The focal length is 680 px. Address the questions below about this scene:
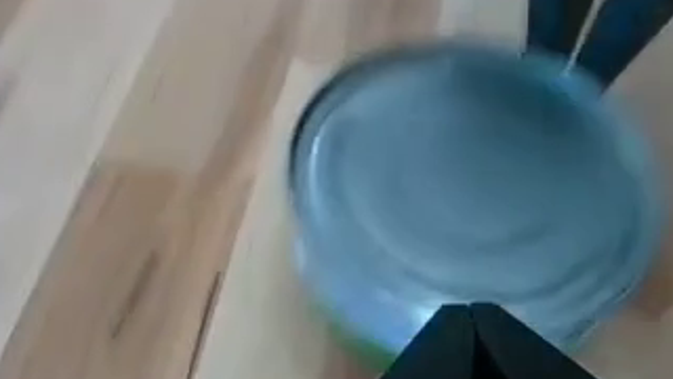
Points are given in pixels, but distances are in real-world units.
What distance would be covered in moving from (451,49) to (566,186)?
0.045m

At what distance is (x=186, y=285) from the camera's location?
0.562 ft

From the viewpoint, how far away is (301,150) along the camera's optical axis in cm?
15.0

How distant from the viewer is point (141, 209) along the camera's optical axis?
0.606 ft

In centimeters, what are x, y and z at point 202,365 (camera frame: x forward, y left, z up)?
(15.9, 3.0, -4.0)

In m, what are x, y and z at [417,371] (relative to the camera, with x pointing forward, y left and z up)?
(0.077, -0.009, -0.021)

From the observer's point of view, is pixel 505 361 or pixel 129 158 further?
pixel 129 158

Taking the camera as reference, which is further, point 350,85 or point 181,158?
point 181,158

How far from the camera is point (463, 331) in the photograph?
0.297ft

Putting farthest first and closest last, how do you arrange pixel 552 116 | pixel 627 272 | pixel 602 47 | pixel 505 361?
pixel 602 47
pixel 552 116
pixel 627 272
pixel 505 361

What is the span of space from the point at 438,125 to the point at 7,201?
0.375 ft

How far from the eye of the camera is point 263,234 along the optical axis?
0.592 feet

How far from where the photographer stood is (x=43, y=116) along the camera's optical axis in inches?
7.99

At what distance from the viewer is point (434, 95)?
0.154 metres

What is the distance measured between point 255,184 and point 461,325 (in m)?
0.106

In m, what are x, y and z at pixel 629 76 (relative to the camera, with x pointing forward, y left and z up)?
(0.219, -0.098, 0.038)

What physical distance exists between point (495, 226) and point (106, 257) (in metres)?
0.098

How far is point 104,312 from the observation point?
16.7 centimetres

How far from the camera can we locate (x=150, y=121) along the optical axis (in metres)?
0.203

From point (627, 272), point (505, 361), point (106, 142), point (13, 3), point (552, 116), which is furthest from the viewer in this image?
point (13, 3)

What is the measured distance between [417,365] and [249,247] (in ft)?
0.340

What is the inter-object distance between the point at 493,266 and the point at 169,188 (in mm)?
96
